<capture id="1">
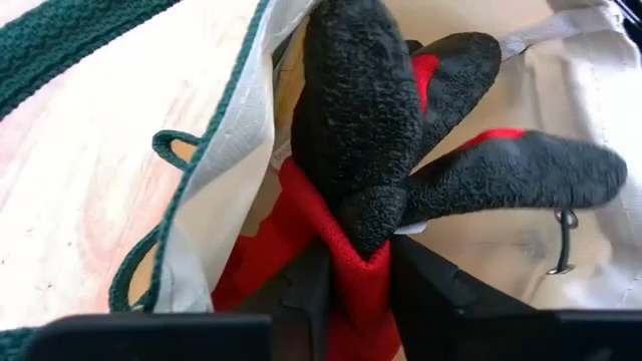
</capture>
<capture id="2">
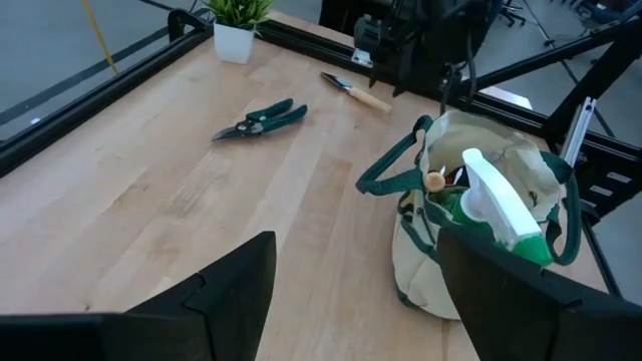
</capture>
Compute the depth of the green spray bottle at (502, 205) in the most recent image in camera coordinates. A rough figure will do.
0.19 m

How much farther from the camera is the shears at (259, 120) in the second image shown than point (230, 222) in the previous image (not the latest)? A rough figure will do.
0.40 m

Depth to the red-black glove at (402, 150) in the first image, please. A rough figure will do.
0.08 m

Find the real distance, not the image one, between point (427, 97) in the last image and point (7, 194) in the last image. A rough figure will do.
0.68 m

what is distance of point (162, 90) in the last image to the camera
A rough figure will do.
0.51 m

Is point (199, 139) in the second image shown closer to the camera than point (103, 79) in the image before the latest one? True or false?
false

